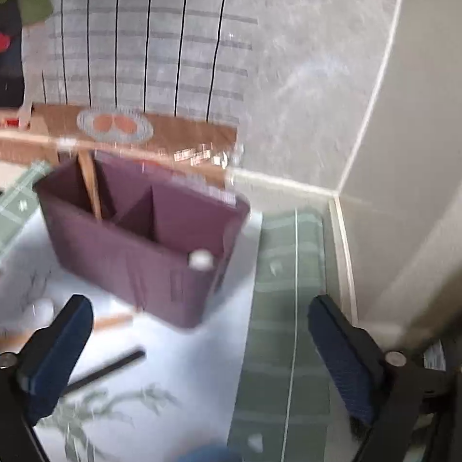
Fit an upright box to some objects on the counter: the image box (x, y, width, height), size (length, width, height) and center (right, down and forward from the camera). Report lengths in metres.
- purple plastic storage box: [34, 152, 216, 176], [0.192, 0.093, 0.104], [-0.094, 0.010, 0.275] m

